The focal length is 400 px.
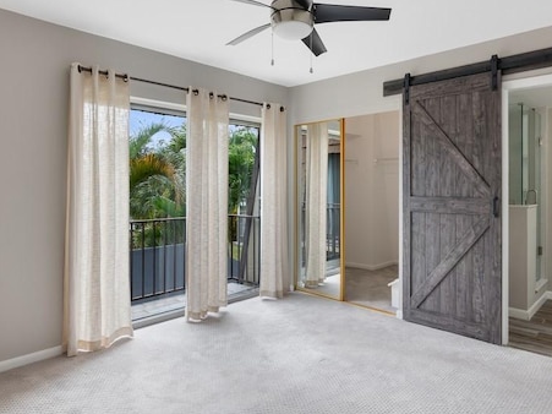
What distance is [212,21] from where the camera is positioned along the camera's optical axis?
117 inches

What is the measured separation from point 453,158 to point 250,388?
255 centimetres

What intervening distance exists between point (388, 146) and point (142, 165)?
3598 mm

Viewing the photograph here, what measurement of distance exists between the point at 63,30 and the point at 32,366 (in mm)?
2558

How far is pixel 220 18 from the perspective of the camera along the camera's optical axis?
2930mm

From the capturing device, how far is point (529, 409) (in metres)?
2.43

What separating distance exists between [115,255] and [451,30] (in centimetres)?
330

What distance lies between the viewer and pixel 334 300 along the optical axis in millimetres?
4673

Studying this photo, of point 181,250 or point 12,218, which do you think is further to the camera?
point 181,250

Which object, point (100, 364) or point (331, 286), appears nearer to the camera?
point (100, 364)

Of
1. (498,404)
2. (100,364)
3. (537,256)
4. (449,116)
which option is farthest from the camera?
(537,256)

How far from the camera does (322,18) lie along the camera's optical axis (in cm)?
215

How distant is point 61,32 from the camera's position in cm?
308

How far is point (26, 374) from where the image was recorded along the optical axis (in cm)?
288

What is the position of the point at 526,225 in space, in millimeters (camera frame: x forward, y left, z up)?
(4065, -2556, -187)

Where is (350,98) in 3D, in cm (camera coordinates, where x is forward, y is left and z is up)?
(439, -83, 122)

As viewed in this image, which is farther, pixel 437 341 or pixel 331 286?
pixel 331 286

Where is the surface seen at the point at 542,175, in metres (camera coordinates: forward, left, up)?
(4.83, -3.25, 0.39)

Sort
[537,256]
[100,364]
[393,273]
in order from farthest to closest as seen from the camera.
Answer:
[393,273]
[537,256]
[100,364]

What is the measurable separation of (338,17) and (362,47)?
1.49 metres

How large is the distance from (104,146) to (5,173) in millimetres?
706

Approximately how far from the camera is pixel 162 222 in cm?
471

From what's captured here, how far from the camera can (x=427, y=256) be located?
3797 millimetres
